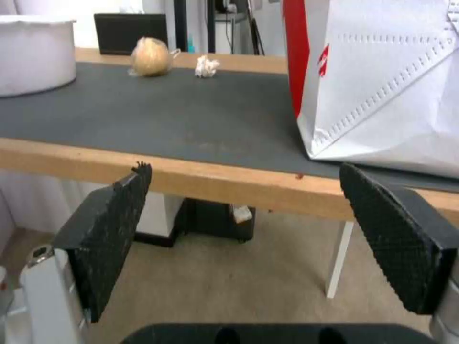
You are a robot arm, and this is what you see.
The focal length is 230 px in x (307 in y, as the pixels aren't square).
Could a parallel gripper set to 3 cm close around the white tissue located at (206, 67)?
nope
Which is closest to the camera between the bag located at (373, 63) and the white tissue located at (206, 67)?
the bag
